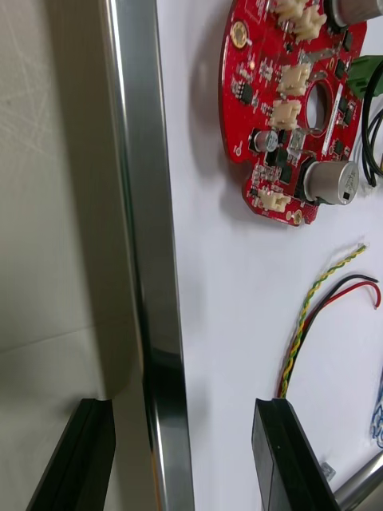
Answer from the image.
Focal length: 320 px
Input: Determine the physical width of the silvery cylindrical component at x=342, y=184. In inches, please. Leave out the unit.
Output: 0.8
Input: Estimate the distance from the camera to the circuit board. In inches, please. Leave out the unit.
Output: 3.7
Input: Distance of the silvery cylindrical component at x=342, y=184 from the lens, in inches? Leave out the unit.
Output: 4.5
